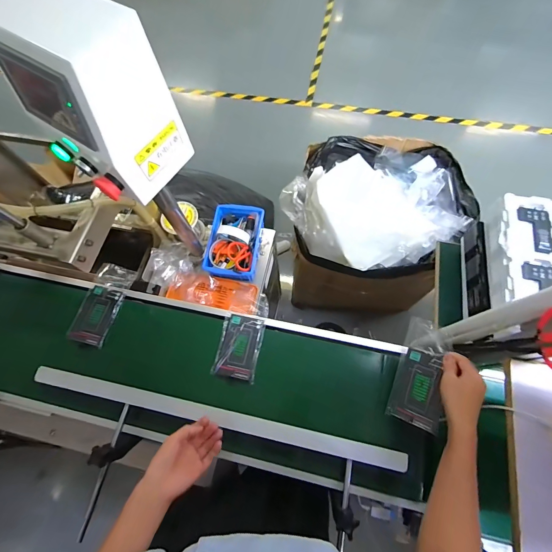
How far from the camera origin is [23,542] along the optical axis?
127.6cm

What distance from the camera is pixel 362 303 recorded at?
1456mm

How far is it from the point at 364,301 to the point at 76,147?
1.259m

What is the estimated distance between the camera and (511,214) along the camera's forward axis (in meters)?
0.612

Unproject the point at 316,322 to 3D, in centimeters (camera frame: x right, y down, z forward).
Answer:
(20.6, 24.0, 156.4)

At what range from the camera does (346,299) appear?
1481mm

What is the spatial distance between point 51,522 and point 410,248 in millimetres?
1905

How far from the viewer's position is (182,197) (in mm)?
1094

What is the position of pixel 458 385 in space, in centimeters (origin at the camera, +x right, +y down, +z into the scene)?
(29.8, 18.0, 50.2)

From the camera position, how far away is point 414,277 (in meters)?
1.296

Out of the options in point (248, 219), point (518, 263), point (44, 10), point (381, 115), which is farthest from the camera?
point (381, 115)

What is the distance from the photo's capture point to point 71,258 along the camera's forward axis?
1.864ft

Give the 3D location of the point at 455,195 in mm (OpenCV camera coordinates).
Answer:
(608, -273, 1037)

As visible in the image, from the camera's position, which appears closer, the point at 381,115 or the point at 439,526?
the point at 439,526

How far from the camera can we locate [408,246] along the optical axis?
1.003 m

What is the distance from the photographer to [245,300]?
2.608 ft

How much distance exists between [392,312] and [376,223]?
21.01 inches

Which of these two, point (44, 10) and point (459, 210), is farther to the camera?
point (459, 210)

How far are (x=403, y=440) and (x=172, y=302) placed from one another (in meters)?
0.655

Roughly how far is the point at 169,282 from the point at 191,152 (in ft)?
1.386

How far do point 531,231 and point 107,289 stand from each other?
927mm

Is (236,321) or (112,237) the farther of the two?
(112,237)

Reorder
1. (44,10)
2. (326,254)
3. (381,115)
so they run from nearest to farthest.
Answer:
(44,10)
(326,254)
(381,115)
